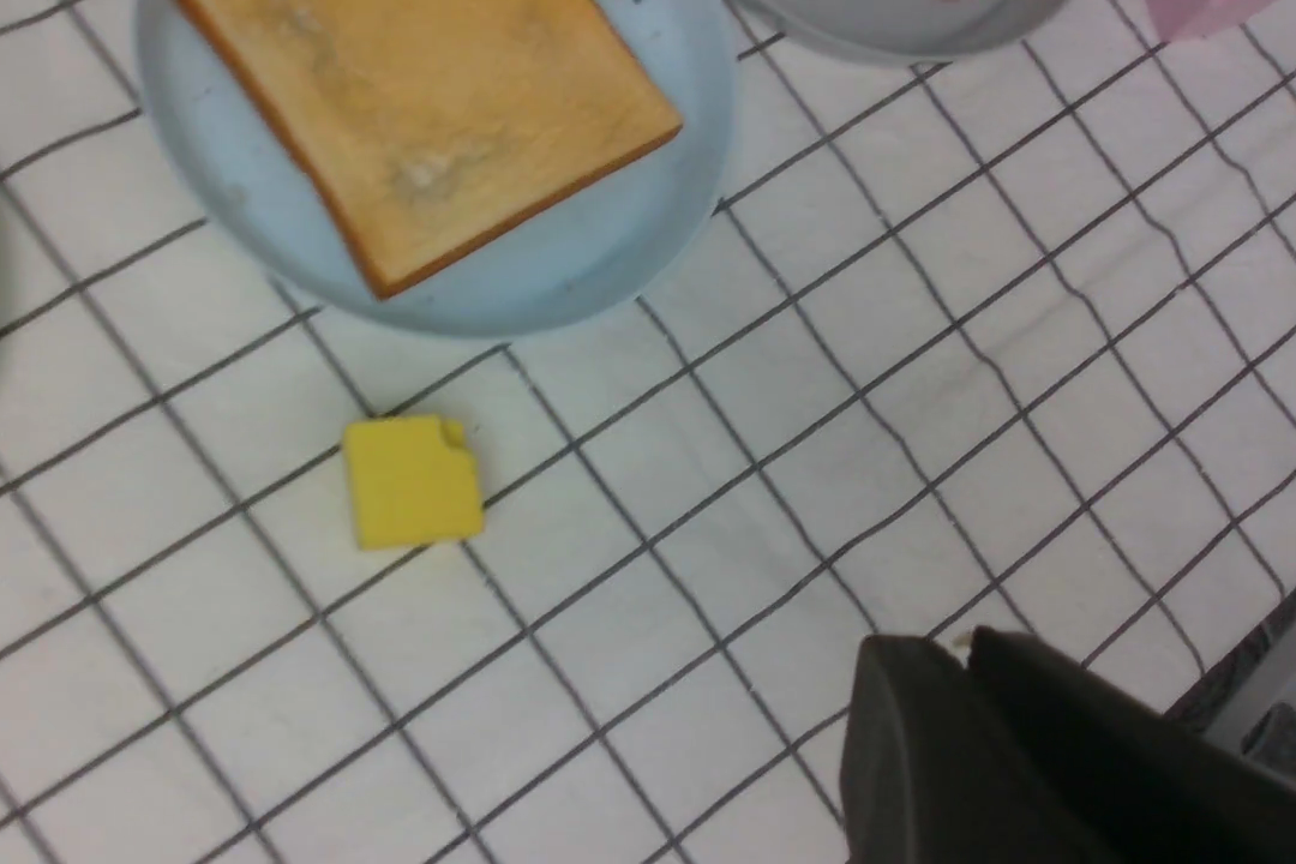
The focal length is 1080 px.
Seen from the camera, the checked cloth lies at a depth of 13.2 inches.
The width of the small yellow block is 1.4 inches.
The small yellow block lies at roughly 11.6 inches from the camera.
